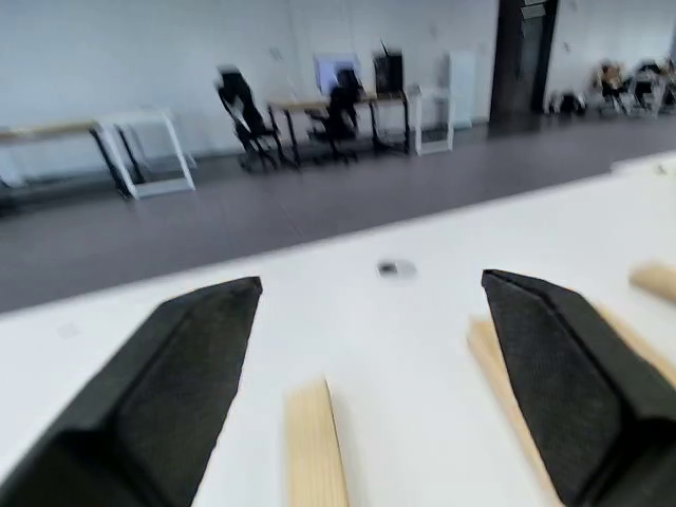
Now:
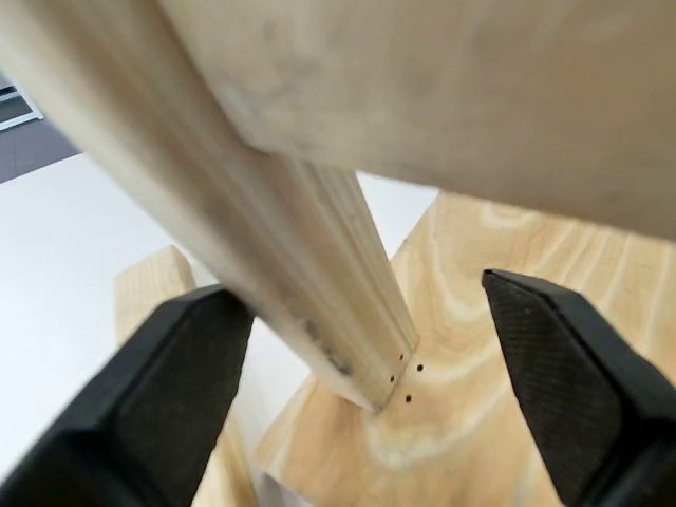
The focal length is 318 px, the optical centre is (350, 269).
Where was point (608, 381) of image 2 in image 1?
on the gripper
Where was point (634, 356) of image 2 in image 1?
on the gripper
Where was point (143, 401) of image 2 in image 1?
on the gripper
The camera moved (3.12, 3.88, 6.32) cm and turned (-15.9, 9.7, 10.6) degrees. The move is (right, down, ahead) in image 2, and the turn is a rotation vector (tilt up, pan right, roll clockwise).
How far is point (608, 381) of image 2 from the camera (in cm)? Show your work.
Match in image 1: it moves with the camera, so can't triangulate
Estimated depth ≈ 5.3 cm
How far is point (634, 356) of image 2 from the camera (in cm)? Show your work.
Match in image 1: it moves with the camera, so can't triangulate
Estimated depth ≈ 5.6 cm
